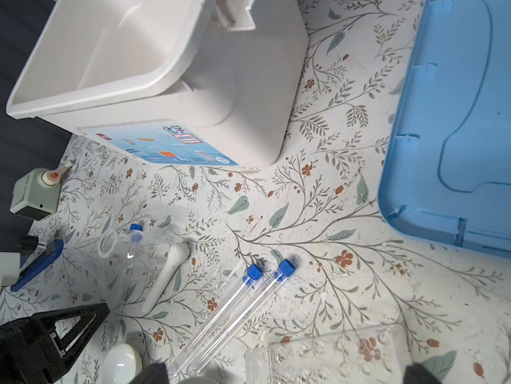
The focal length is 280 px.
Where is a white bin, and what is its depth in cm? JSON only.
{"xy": [242, 103], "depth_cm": 26.1}
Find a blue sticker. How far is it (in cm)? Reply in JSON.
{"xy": [159, 145], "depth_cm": 34.4}
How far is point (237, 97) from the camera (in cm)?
25.2
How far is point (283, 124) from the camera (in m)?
0.337
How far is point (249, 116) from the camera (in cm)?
27.3
